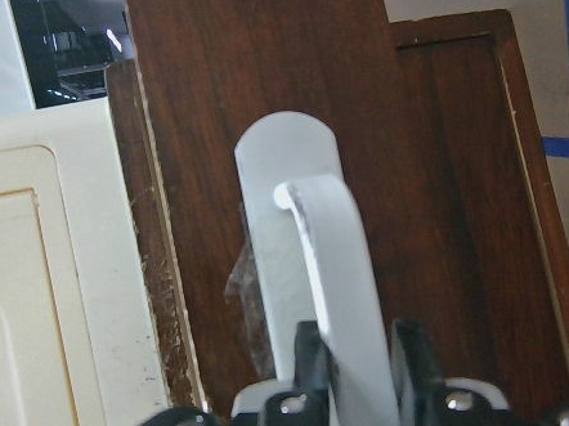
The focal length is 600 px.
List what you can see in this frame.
A white handle on a dark brown wooden panel, dark gripper fingers, a cream panel on the left, and a blue strip on the right.
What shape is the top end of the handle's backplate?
Rounded, like a half circle
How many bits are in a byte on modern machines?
Eight bits
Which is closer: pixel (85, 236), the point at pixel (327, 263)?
That's the point at pixel (327, 263).
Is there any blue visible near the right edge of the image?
Yes, a blue strip
